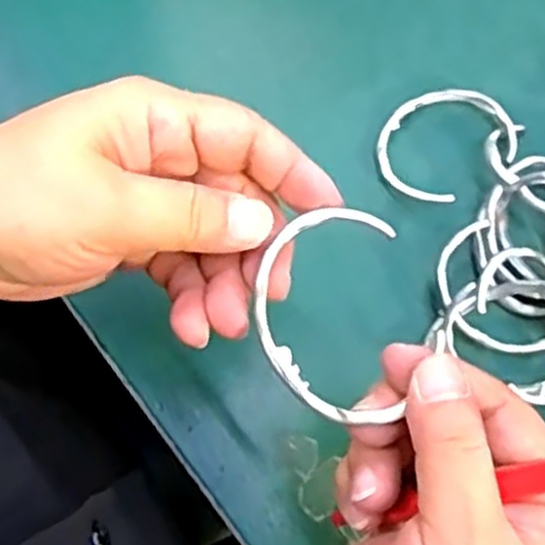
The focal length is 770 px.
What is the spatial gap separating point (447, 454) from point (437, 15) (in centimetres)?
26.3

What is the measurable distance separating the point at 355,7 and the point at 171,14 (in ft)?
0.32

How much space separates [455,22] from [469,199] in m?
0.10

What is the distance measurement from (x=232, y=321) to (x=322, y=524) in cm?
11.9

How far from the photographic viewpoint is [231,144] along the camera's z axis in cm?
24.4

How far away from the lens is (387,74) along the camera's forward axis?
38.9 cm

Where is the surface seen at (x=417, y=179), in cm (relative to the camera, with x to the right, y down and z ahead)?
(7.0, -4.6, 37.4)

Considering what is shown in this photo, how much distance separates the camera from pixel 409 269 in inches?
14.27

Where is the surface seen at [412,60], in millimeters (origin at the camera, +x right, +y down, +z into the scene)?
(71, -109, 393)

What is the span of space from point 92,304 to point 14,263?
0.11m

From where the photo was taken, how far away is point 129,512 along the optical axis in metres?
0.30

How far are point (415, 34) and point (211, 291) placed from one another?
8.52 inches

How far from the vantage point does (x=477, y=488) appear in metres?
0.22

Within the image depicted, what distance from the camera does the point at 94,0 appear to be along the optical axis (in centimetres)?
38.2

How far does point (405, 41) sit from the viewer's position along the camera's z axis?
39.7 cm

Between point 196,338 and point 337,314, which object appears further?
point 337,314

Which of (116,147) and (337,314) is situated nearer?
(116,147)

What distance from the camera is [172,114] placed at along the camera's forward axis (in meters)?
0.24

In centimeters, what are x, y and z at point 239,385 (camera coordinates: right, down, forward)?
(-1.4, 4.8, 33.6)

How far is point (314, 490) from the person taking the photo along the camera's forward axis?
1.078 ft
